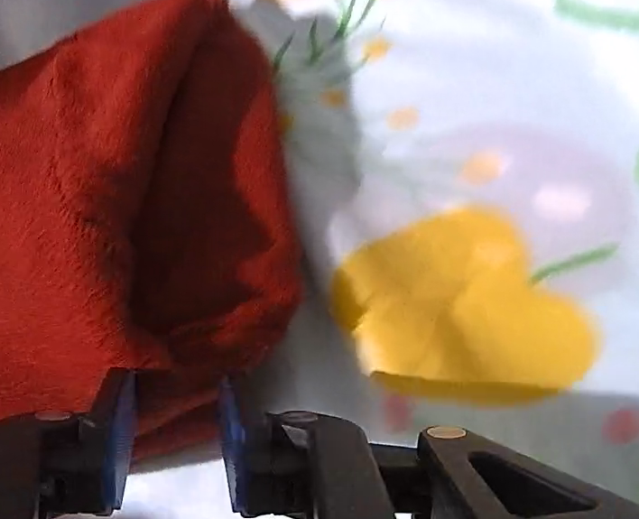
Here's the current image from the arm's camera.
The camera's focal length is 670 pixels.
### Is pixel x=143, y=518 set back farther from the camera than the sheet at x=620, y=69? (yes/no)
No

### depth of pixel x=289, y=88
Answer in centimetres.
Depth: 27.6 cm.

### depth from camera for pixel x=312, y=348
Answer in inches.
It's 7.8 in away.

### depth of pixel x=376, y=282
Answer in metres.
It's roughly 0.200 m from the lens.

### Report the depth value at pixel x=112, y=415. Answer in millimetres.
Looks like 100 mm.

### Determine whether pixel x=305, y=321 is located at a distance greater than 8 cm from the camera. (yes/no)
Yes

